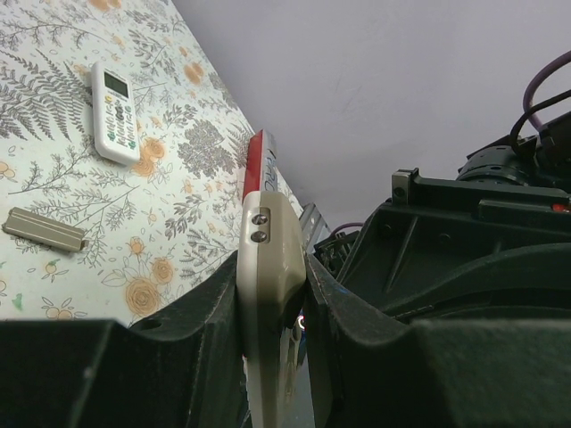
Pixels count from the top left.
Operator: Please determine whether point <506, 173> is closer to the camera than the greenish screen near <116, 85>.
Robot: Yes
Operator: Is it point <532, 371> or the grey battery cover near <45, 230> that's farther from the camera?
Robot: The grey battery cover near <45, 230>
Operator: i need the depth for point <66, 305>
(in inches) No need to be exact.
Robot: 11 in
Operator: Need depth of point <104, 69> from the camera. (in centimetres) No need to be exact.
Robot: 41 cm
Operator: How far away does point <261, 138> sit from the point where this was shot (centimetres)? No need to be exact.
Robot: 67 cm
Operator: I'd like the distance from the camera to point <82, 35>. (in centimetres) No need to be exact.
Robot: 44 cm
